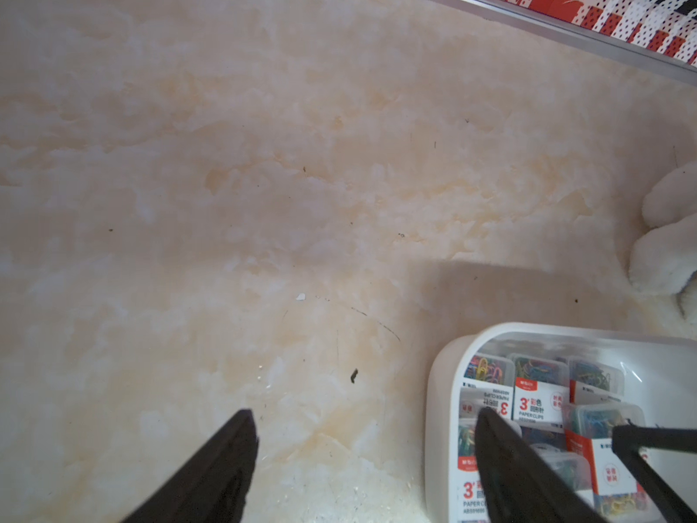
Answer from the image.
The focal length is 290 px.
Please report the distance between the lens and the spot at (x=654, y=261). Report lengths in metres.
0.269 metres.
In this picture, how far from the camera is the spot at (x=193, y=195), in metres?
0.234 metres.
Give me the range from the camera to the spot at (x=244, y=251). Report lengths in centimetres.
23.2 centimetres.
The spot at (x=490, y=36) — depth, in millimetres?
320 millimetres.
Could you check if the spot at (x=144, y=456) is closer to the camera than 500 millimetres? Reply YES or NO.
YES.
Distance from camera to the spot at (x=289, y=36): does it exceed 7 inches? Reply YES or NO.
YES.
